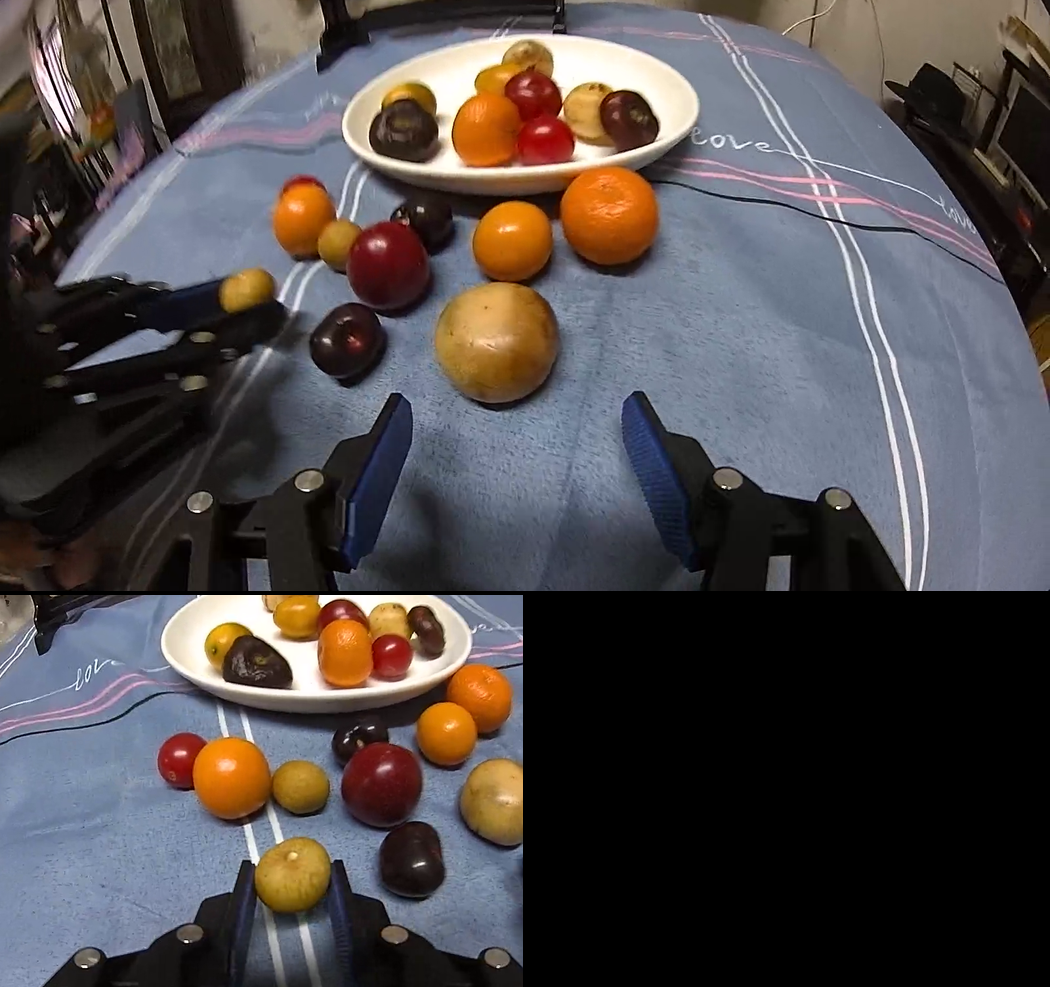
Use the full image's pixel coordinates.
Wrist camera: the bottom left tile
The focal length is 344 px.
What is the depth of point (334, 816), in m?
0.169
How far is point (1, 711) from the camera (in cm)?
25.9
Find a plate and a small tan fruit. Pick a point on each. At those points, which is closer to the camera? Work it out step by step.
Plate: at (190, 652), depth ≈ 25.9 cm
Small tan fruit: at (294, 875), depth ≈ 10.7 cm
Depths: 10.7 < 25.9
Closer to the camera: small tan fruit
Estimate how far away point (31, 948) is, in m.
0.122
